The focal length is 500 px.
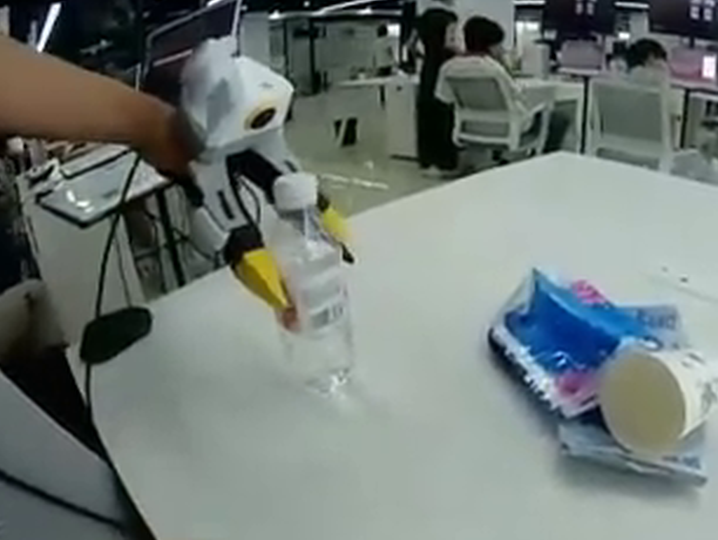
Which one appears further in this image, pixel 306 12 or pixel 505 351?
pixel 306 12

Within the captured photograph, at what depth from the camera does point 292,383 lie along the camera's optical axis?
0.43 meters

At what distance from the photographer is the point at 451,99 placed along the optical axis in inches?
116.87

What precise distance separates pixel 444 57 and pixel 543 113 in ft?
2.86

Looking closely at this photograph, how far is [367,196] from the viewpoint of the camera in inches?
144.03

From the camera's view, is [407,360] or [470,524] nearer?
[470,524]

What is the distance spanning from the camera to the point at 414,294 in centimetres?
55.5

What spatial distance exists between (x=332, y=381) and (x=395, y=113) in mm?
4491

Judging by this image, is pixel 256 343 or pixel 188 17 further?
pixel 188 17

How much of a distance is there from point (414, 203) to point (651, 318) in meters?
0.51

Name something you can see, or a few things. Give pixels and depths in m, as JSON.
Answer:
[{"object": "bright blue packet", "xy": [564, 329], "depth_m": 0.372}, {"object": "cream paper cup", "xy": [658, 393], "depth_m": 0.256}]

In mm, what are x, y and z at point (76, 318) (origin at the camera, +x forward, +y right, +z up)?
(1373, -902, -107)

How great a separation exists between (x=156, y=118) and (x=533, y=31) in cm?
582.8

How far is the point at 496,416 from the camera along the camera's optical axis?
0.36m

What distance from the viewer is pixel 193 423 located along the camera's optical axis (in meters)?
0.40

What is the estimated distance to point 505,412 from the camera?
14.17 inches

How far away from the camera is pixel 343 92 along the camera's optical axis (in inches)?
214.73

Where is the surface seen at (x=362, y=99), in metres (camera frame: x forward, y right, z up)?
(5.314, -0.044, 1.880)
